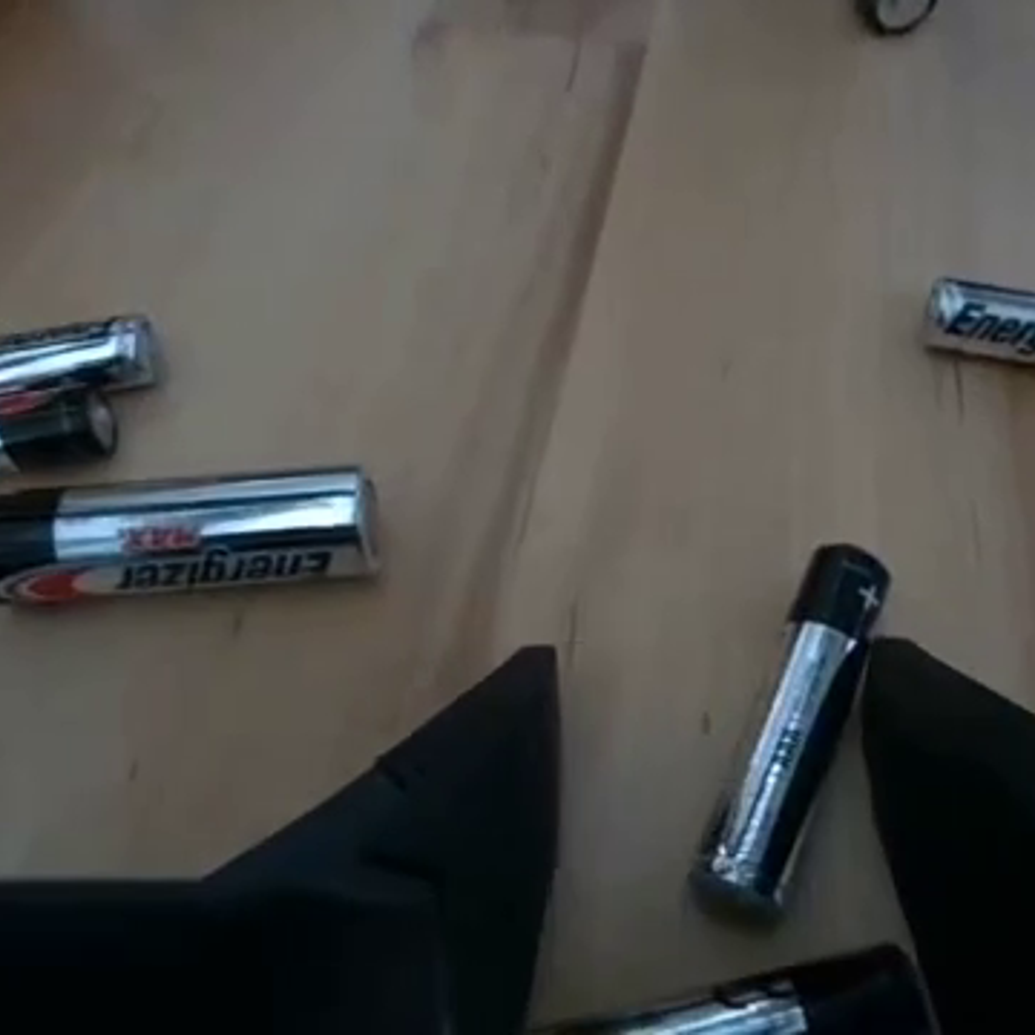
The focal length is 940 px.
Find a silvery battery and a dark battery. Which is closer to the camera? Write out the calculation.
Silvery battery: pixel (41, 429), depth ~ 12.6 cm
Dark battery: pixel (757, 829), depth ~ 9.9 cm
Comparison: 9.9 < 12.6
Closer to the camera: dark battery
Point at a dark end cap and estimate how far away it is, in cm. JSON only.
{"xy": [840, 599], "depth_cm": 11.1}
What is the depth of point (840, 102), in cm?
17.4
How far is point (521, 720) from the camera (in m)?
0.085
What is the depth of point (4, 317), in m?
0.147
